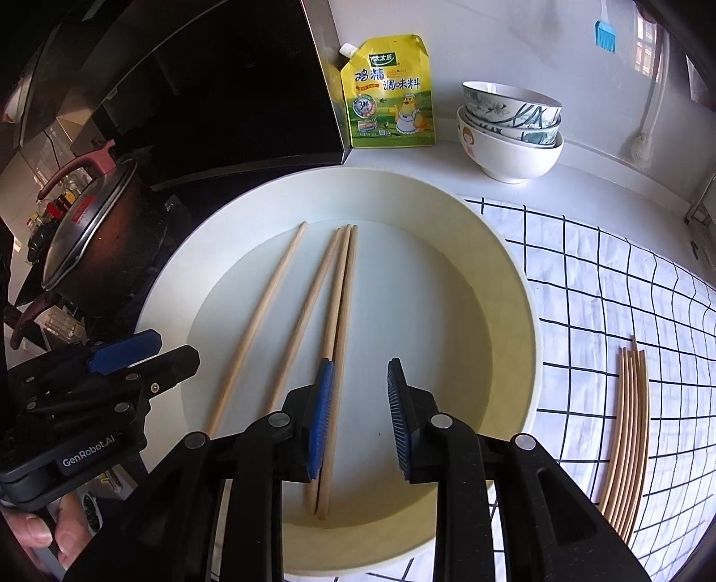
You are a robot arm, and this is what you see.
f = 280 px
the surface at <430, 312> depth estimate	7.8 in
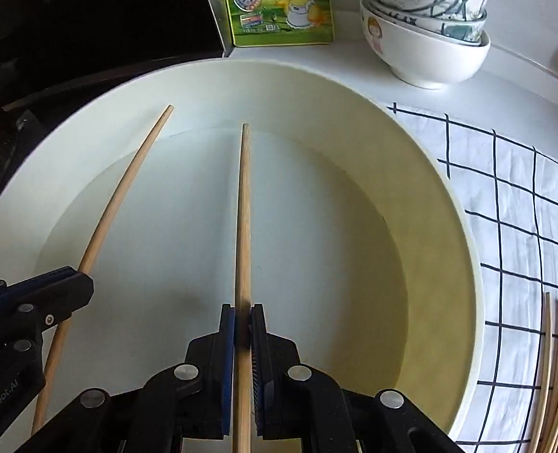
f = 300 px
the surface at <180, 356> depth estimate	5.4 in
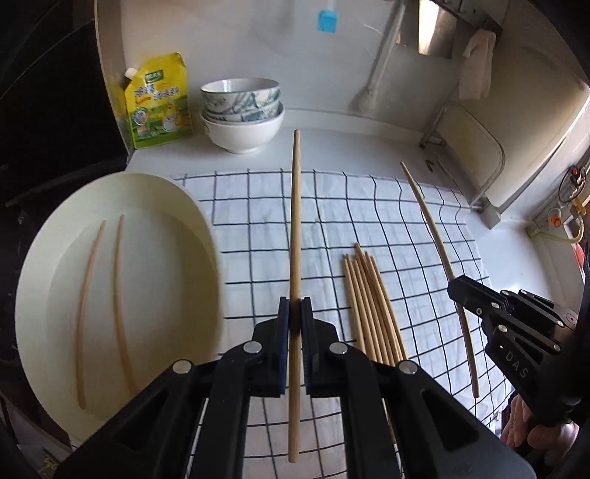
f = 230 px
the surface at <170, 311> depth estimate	7.5 in
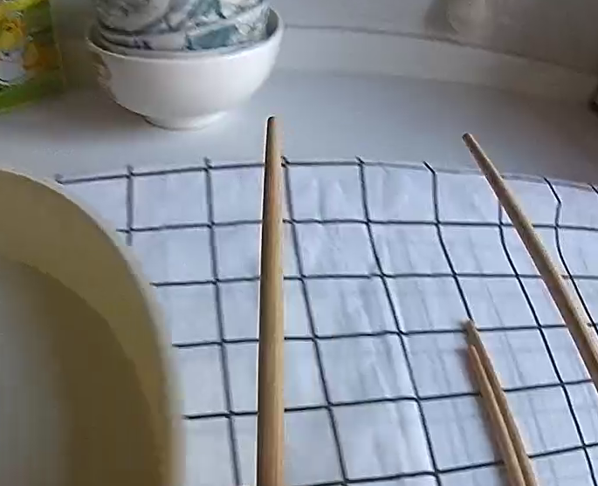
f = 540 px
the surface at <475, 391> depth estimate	10.2 in
